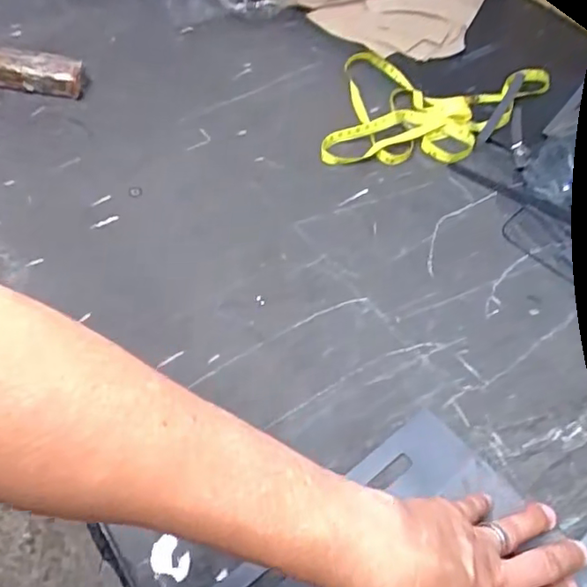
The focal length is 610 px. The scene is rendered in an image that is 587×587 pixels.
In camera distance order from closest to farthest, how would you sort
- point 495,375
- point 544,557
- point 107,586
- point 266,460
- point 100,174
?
point 266,460 < point 544,557 < point 495,375 < point 100,174 < point 107,586

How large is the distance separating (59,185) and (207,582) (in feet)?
1.42

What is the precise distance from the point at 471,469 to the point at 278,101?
48.8 centimetres

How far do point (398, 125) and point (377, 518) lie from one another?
0.50 metres

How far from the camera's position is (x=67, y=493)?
0.733 ft

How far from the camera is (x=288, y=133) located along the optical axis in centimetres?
67.9

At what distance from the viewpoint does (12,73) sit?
27.84 inches

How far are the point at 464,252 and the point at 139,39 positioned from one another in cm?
51.0

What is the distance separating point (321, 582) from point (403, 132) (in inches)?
20.14

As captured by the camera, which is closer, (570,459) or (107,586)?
(570,459)

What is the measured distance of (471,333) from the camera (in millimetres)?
511

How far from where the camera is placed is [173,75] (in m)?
0.77

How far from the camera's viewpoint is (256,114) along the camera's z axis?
2.341 ft

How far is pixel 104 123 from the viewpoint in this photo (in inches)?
27.22

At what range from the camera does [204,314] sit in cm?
51.9

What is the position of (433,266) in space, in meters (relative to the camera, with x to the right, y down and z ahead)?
(0.129, -0.025, 0.559)

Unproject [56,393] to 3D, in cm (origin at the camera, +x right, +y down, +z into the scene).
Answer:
(-8.4, 3.5, 21.5)

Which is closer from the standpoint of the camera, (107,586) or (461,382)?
(461,382)

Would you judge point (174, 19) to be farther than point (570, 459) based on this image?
Yes

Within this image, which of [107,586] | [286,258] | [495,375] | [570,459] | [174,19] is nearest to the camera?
[570,459]

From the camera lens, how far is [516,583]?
341mm

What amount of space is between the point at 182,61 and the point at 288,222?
33.0 cm

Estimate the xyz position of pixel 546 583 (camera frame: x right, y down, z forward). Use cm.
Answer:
(14.6, 16.8, 35.1)
